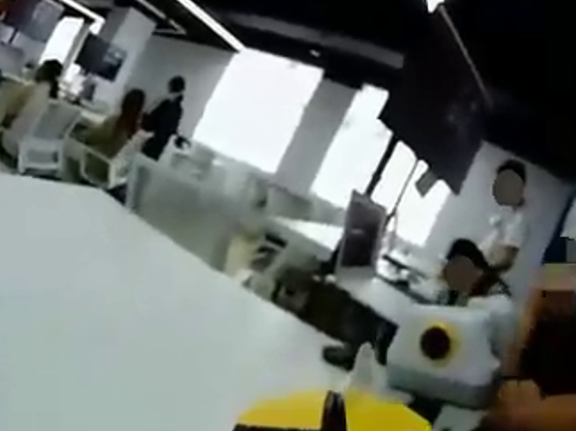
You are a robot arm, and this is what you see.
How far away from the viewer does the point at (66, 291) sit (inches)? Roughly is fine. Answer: Depth: 21 in.
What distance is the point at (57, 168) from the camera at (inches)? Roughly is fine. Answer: About 98 in.
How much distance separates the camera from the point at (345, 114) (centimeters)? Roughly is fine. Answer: Somewhere near 462 cm.
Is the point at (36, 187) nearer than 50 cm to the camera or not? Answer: No.
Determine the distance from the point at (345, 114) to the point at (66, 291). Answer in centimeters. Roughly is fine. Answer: Estimated: 444 cm.
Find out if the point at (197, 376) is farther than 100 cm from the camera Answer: No.
